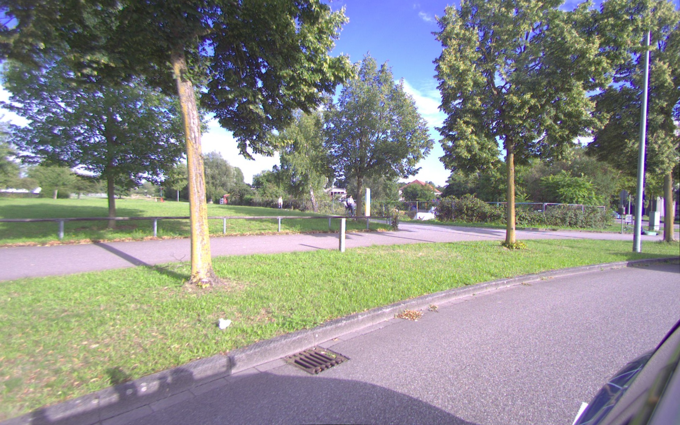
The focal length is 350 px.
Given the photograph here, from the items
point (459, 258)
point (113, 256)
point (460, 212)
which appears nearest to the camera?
point (113, 256)

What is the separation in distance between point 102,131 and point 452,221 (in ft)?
73.0

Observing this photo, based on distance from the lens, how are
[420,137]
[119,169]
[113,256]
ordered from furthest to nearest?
[420,137]
[119,169]
[113,256]

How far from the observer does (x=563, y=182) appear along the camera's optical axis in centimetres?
3090

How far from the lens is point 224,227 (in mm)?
13810

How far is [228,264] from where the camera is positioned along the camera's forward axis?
749 centimetres

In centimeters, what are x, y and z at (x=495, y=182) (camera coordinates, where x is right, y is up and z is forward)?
(2792, 440, 6127)

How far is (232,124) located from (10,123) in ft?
21.0

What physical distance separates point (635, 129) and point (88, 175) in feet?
71.7

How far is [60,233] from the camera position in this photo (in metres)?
10.5

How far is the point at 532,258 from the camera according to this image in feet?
30.8

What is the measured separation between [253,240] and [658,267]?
458 inches

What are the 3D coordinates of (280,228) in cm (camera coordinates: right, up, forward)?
(-220, -79, 1406)

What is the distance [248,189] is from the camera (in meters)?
66.3

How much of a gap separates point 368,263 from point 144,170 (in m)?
7.62

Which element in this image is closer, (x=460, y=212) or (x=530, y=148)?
(x=530, y=148)

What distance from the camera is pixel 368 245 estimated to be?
1161 centimetres

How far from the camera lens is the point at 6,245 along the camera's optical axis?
28.1ft

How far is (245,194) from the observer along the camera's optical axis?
65520 millimetres

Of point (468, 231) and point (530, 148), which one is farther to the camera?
point (468, 231)

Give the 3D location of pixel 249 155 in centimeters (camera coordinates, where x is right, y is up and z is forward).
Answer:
(-203, 122, 836)

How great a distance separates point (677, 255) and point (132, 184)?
17.9 metres

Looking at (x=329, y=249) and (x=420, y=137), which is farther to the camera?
(x=420, y=137)
